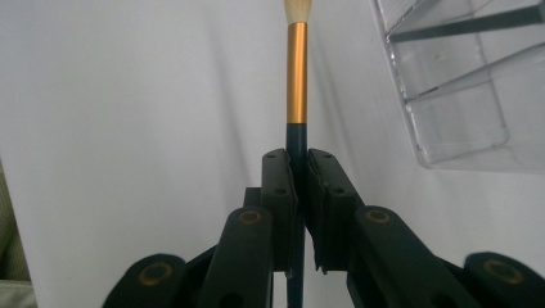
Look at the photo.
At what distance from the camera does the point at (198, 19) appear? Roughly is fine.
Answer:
I'd say 16 cm.
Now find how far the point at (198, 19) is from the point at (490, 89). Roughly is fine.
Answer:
About 18 cm.
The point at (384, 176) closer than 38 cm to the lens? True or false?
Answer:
True.
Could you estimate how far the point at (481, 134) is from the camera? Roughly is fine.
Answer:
The point at (481, 134) sits about 17 cm away.
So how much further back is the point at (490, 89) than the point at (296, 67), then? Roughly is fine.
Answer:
Close to 8 cm.
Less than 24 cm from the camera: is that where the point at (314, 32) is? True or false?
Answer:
True.
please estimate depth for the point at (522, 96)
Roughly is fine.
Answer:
17 cm.
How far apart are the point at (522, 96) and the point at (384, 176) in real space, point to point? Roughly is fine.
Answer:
They're about 10 cm apart.
